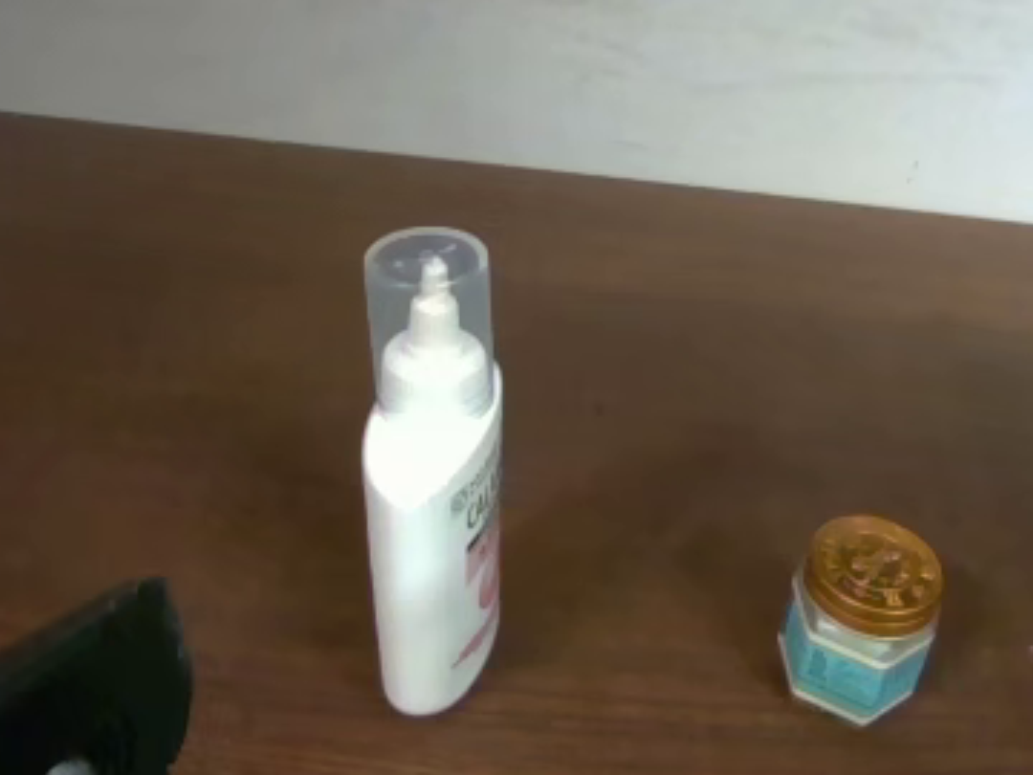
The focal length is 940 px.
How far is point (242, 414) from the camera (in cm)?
38.6
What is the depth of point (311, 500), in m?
0.345
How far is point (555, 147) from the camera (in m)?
0.640
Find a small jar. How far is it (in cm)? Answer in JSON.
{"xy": [856, 635], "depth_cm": 26.7}
